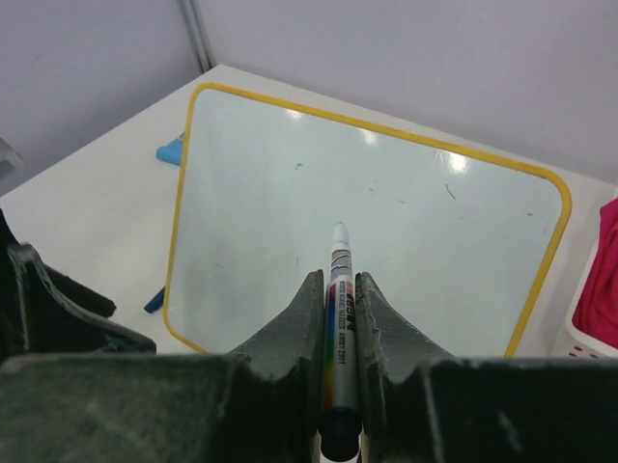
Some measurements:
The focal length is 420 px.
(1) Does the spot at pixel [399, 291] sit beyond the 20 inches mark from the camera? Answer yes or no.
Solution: No.
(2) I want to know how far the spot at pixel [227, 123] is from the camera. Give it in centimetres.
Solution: 39.5 centimetres.
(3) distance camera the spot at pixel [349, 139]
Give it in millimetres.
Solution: 333 millimetres.
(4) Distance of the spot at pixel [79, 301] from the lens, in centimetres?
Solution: 34.7 centimetres.
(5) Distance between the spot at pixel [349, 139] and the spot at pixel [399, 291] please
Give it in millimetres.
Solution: 128 millimetres.
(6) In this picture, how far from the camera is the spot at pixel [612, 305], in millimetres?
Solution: 392 millimetres.
